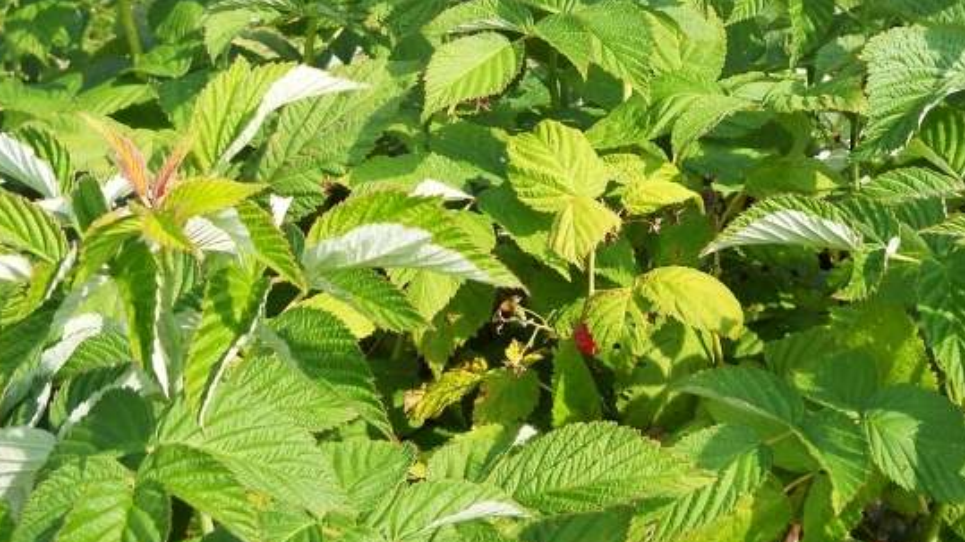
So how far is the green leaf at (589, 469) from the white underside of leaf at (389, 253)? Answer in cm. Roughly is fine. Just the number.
14

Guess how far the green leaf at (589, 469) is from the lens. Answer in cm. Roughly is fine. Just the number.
87

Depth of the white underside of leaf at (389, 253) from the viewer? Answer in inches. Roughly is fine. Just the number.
32

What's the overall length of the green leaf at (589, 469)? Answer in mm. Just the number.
92

